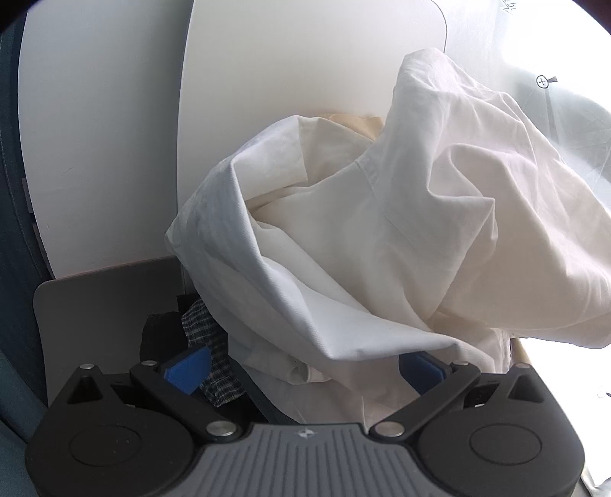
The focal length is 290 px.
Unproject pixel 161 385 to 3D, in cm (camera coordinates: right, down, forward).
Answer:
(-4.5, 3.4, 7.8)

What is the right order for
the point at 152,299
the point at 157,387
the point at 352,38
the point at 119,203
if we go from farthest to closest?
the point at 152,299 > the point at 119,203 > the point at 352,38 > the point at 157,387

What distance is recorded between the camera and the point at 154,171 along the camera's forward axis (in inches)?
14.72

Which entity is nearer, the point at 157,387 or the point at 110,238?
the point at 157,387

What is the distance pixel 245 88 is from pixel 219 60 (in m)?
0.056

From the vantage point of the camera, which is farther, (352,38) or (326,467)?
(352,38)

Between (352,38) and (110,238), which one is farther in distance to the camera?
(110,238)

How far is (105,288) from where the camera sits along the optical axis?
1.420 feet

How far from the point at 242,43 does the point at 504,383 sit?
416 millimetres

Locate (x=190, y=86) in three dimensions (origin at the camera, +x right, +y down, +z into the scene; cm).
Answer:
(-14.5, -24.4, 28.1)

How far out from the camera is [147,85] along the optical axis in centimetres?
29.1

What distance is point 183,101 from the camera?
0.289 meters

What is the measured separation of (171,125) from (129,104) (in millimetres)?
79

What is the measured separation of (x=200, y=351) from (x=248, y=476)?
0.088 meters

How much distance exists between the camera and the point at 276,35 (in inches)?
10.79

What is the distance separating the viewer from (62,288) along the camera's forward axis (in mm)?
404

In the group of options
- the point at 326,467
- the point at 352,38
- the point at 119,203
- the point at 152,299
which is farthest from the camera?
the point at 152,299

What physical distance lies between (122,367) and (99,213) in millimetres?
254

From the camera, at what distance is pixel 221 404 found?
0.290 metres

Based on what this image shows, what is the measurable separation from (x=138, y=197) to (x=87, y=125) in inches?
6.05

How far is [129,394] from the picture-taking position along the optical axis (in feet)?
0.262

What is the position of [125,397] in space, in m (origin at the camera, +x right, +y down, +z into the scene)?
(-0.063, 0.042, 0.080)

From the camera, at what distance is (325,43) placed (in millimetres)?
302
